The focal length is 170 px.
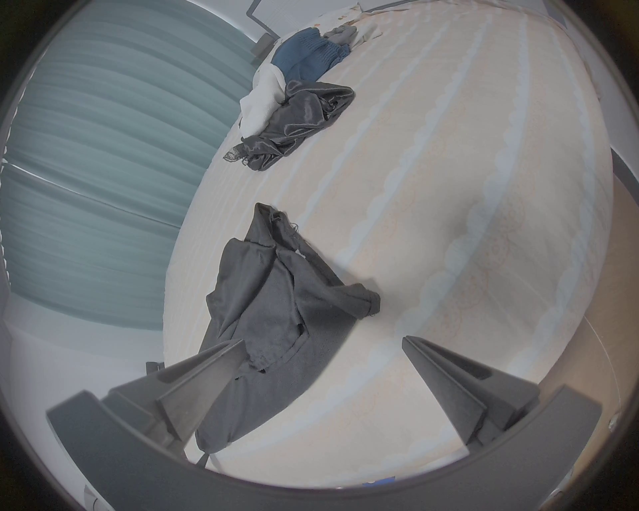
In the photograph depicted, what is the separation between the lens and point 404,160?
13.4 cm

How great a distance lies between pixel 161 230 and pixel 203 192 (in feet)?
3.173

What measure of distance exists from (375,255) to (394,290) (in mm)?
31

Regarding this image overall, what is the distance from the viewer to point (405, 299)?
0.109 meters

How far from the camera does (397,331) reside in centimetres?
10.7

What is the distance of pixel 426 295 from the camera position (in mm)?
101

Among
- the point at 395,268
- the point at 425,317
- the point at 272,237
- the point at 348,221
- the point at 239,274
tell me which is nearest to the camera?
the point at 425,317

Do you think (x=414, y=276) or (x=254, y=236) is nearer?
(x=414, y=276)

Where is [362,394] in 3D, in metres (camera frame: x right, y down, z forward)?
(0.032, 0.104, 0.105)

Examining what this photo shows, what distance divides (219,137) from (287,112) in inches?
53.87

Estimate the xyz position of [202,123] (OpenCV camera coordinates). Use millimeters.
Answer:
(-901, -1020, 970)

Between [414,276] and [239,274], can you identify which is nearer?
[414,276]

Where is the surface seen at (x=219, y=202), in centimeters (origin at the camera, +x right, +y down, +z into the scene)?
(-29.9, -16.0, 46.1)

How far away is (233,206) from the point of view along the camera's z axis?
36.4cm

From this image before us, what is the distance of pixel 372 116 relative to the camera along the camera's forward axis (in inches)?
6.68

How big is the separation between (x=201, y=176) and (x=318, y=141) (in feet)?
4.871

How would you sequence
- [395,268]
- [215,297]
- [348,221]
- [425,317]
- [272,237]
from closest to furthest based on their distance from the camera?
[425,317], [395,268], [348,221], [272,237], [215,297]

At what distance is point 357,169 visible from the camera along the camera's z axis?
6.54 inches

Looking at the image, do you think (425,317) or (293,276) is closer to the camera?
(425,317)

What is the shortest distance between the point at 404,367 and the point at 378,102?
0.281m

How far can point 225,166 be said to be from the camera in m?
0.563

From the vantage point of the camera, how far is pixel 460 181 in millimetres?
99

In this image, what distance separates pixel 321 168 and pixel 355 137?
57 mm
